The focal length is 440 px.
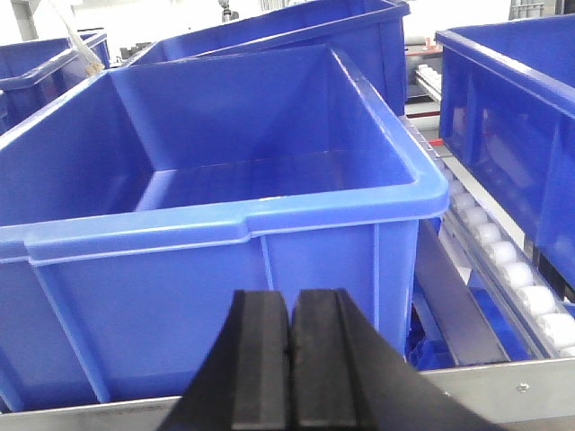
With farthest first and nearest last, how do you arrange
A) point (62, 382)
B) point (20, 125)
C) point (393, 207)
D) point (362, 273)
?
point (20, 125) → point (62, 382) → point (362, 273) → point (393, 207)

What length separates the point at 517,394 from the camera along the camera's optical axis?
332 mm

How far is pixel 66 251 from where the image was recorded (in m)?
0.249

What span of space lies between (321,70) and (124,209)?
1.136 feet

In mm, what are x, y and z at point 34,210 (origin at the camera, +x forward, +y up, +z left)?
(423, -9, 239)

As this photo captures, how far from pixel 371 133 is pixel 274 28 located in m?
0.582

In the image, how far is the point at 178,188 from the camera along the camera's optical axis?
0.674 metres

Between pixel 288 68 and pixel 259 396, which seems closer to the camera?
pixel 259 396

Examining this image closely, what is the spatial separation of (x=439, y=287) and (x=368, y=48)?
0.418 metres

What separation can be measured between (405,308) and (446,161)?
455mm

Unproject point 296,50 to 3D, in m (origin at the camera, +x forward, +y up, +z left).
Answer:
(0.646, 0.218, -0.014)

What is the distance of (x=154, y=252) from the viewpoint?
0.863ft

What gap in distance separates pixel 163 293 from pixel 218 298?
0.034 m

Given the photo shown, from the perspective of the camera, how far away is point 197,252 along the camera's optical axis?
0.265 m

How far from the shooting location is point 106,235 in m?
0.246

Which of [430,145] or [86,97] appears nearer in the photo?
[86,97]

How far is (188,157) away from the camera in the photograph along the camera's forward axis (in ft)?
2.357

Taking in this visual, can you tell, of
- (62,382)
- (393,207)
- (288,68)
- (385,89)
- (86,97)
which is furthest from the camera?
(385,89)

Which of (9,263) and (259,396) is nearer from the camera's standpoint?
(259,396)

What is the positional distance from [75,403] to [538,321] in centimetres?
38.3

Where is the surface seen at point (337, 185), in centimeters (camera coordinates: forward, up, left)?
(62.5, 2.1, -7.0)

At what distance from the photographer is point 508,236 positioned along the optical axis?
485 mm

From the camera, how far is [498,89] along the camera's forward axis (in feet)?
1.614
